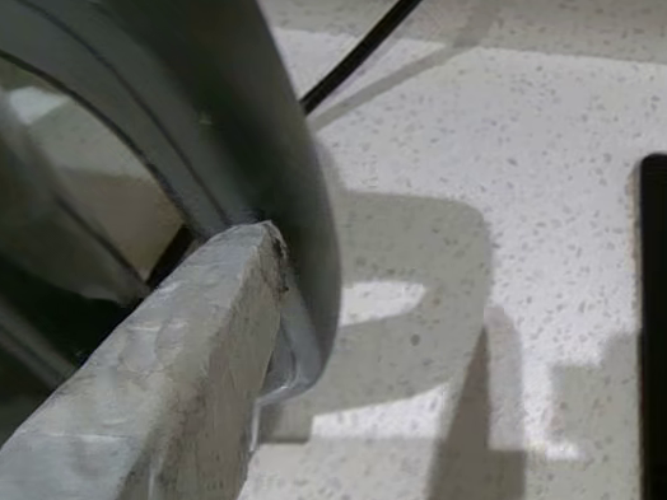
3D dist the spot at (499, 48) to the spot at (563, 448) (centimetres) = 18.9
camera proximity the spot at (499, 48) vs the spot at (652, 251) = spot at (652, 251)
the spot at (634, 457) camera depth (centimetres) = 29.3
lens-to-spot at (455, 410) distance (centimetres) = 31.3
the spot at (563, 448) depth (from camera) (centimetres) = 29.9
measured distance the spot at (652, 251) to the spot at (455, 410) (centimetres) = 10.9
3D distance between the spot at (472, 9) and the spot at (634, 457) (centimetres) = 19.9
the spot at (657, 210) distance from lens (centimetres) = 34.1
